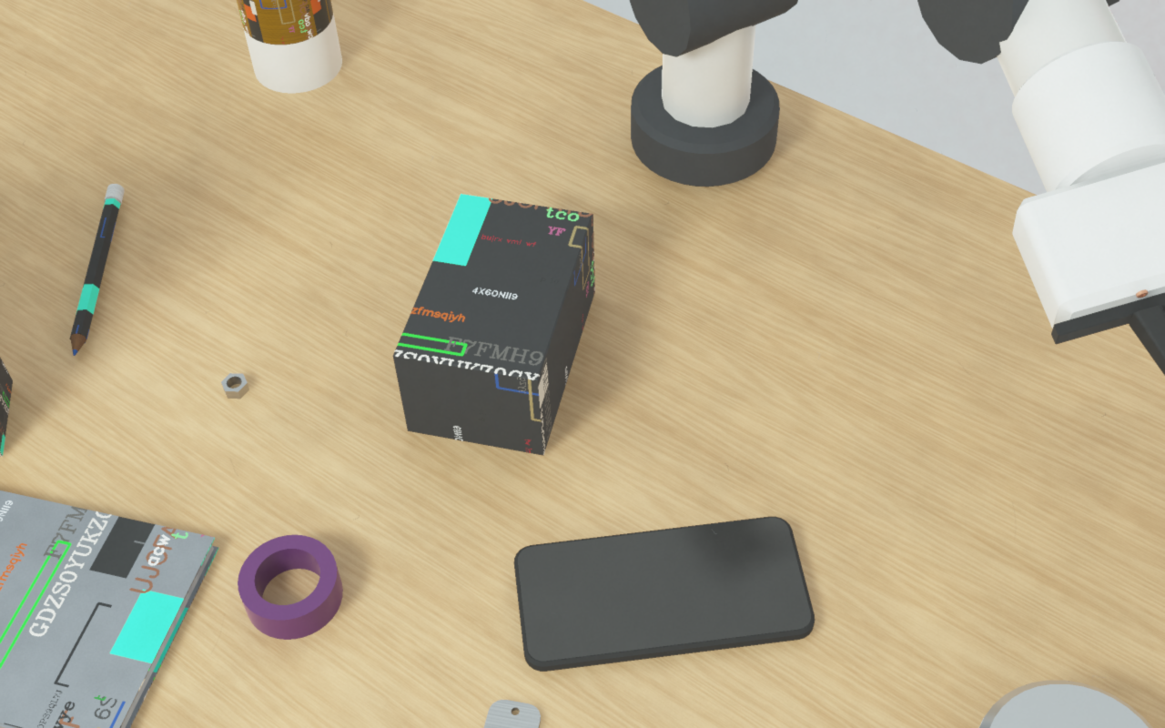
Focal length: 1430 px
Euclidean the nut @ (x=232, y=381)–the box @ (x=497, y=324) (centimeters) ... 16.6
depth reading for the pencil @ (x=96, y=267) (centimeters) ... 84.9
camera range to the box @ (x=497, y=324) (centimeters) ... 73.8
